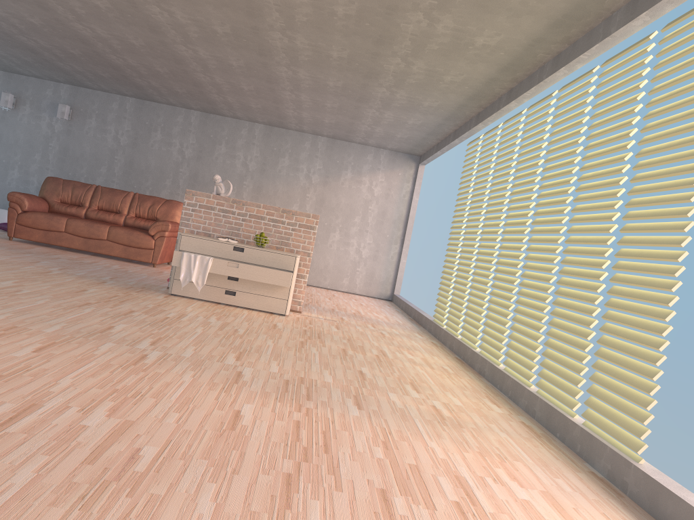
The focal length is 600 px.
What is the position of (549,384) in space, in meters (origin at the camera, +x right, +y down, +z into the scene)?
(1.21, 0.75, 3.60)

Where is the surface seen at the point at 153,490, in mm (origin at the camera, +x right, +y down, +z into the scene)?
(-570, 679, 1769)

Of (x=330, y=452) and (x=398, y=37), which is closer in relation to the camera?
(x=330, y=452)

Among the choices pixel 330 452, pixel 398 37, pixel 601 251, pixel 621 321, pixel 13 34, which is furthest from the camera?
pixel 13 34

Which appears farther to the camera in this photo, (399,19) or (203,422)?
(399,19)

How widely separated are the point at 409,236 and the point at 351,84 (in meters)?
4.04

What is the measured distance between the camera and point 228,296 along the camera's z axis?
5.85m

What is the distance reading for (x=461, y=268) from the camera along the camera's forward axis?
6.13 metres

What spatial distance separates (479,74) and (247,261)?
2740 mm

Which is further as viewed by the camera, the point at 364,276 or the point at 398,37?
the point at 364,276

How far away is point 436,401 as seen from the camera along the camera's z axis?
356cm

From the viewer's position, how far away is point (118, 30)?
5974 millimetres

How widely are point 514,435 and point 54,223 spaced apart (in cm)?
696

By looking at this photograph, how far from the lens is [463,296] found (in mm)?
5810

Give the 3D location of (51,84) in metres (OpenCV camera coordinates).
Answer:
(-4.73, -2.82, 9.63)

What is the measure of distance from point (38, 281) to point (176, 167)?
4954 mm

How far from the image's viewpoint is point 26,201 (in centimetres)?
800

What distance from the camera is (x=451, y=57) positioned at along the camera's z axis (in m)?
4.91

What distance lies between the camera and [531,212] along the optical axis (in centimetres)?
444

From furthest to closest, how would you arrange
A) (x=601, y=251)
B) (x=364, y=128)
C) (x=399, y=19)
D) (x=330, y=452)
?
1. (x=364, y=128)
2. (x=399, y=19)
3. (x=601, y=251)
4. (x=330, y=452)

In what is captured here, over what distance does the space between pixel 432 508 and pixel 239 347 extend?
7.44ft

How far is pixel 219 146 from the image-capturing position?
32.2ft

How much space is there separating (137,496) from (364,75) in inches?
194
